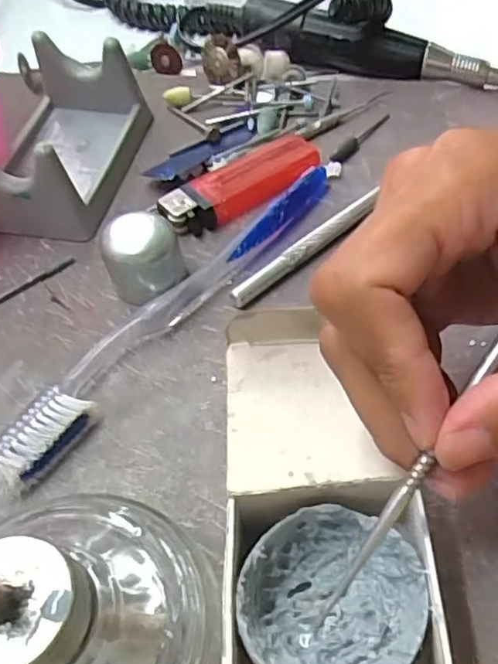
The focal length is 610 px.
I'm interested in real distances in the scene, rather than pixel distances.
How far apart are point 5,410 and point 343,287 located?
0.16 m

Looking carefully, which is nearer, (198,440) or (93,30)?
(198,440)

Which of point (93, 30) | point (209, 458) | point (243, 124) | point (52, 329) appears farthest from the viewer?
point (93, 30)

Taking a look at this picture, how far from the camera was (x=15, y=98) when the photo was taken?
14.85 inches

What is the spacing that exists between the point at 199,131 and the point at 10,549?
249 millimetres

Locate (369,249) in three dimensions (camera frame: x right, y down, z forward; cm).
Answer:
(2.7, -1.7, 13.2)

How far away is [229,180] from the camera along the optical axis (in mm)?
292

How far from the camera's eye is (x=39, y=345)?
0.836 ft

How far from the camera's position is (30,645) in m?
0.12

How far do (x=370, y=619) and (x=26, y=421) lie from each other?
132 millimetres

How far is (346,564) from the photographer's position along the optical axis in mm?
172

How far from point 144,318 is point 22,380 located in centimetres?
5.2

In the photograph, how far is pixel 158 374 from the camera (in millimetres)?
240

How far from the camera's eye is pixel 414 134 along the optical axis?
12.75 inches

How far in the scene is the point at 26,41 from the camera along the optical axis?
460 millimetres

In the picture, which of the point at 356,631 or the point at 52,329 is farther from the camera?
the point at 52,329

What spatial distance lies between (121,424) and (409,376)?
0.419 feet

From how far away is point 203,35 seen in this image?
398 mm

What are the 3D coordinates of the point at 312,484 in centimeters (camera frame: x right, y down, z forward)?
(1.8, 4.3, 16.6)

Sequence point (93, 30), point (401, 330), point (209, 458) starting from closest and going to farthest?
point (401, 330) → point (209, 458) → point (93, 30)

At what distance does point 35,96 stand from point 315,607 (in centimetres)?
31.8

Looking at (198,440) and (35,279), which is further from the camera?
(35,279)

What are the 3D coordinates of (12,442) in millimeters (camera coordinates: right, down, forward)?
(-77, 39, 214)
